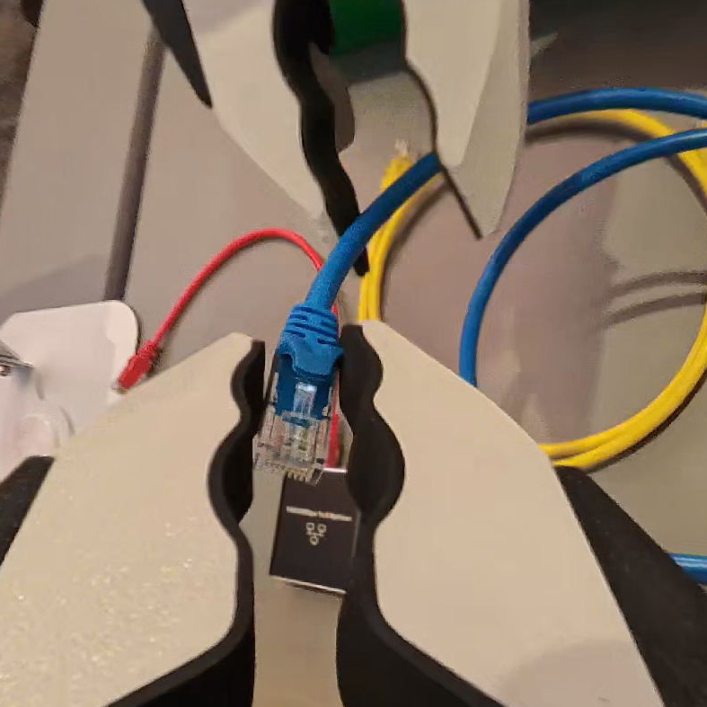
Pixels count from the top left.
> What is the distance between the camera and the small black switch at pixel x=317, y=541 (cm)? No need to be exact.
About 34 cm.
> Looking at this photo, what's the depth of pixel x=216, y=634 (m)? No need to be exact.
About 0.07 m.
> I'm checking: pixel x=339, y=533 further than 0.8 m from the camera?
No.
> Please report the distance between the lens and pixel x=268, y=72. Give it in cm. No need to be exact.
About 18 cm.
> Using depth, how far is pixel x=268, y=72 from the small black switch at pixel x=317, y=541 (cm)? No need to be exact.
About 23 cm.
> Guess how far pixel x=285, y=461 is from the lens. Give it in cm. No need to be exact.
About 13 cm.
